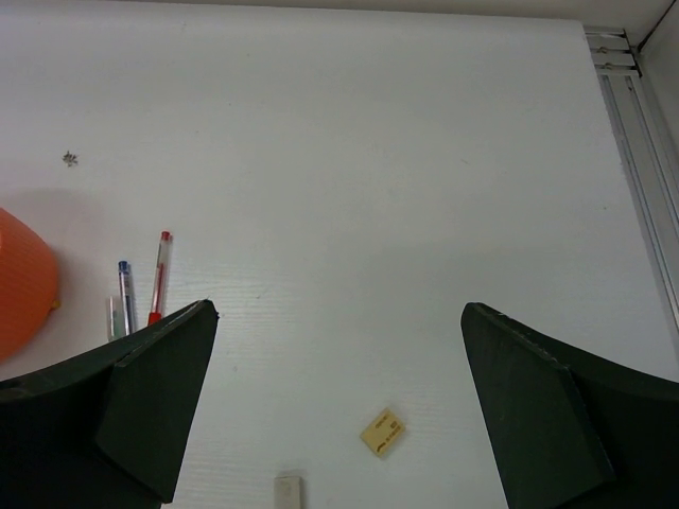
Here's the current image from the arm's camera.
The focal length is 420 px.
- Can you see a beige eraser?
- yes
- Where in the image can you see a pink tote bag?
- I don't see any pink tote bag in this image.
